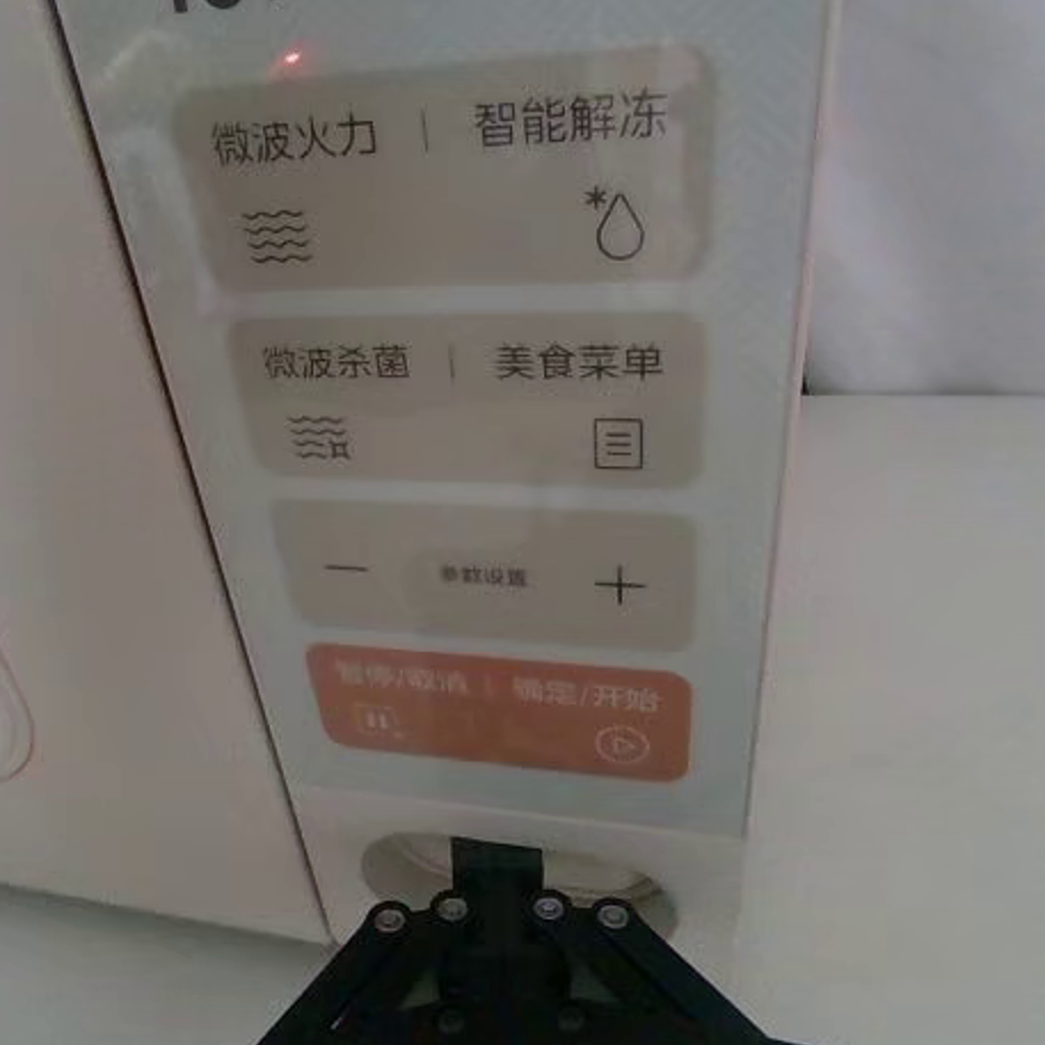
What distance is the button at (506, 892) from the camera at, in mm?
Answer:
around 144 millimeters
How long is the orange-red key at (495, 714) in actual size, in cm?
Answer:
around 5.8 centimeters
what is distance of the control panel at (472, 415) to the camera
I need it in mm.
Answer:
around 110 millimeters
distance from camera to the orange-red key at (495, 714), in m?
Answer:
around 0.137 meters
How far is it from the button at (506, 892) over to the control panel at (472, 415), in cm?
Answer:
around 8.1 centimeters
